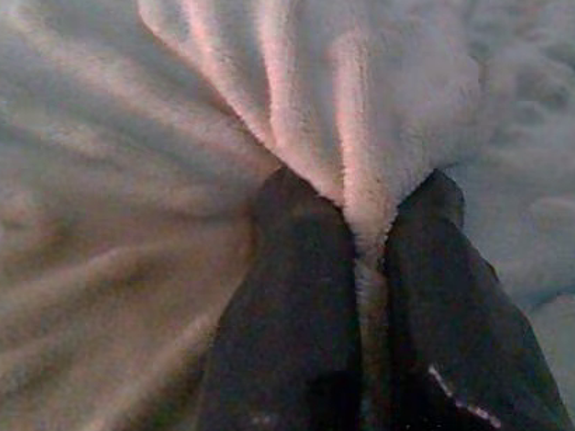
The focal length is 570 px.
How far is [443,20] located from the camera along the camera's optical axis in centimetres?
12.0

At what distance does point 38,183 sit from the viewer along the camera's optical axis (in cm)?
9.5

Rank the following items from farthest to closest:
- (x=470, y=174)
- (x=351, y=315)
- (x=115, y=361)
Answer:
1. (x=470, y=174)
2. (x=115, y=361)
3. (x=351, y=315)

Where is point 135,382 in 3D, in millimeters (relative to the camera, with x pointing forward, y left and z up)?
(82, 21, -23)

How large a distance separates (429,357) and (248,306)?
2.1 cm

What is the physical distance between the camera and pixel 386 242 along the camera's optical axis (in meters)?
0.079

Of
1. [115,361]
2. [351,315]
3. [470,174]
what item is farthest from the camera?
[470,174]

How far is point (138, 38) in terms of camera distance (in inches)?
3.93

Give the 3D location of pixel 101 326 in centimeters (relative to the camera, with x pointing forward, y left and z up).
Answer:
(8.9, 2.8, -1.7)

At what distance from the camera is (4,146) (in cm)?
9.6

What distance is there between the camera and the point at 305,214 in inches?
3.17

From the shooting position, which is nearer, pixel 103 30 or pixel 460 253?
pixel 460 253

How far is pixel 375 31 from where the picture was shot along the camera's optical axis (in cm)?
9.7

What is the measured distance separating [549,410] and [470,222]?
0.045 m

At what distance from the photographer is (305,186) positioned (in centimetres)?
8.8

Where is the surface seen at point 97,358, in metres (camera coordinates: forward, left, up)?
(0.085, 0.027, -0.020)

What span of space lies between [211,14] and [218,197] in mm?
31

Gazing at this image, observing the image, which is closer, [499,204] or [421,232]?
[421,232]

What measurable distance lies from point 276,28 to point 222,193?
2.9 centimetres

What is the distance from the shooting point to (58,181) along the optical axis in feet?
0.314

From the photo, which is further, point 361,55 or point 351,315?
point 361,55

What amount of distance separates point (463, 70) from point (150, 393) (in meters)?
0.077

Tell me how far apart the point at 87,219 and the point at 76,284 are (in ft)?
0.037
